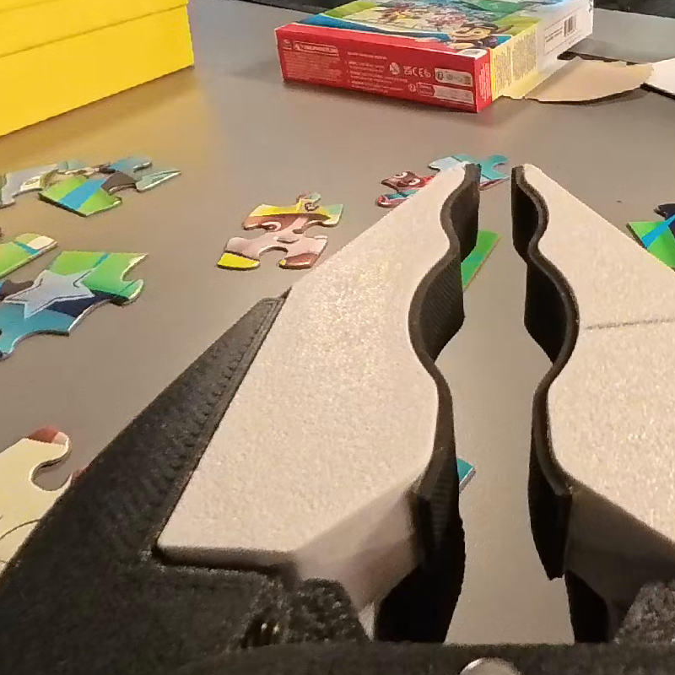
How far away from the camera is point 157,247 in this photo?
353 mm

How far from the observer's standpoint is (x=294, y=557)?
7.1 cm

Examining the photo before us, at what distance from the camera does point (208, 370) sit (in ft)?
0.303

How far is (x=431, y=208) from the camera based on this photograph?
114 mm

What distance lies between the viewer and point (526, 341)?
253 mm
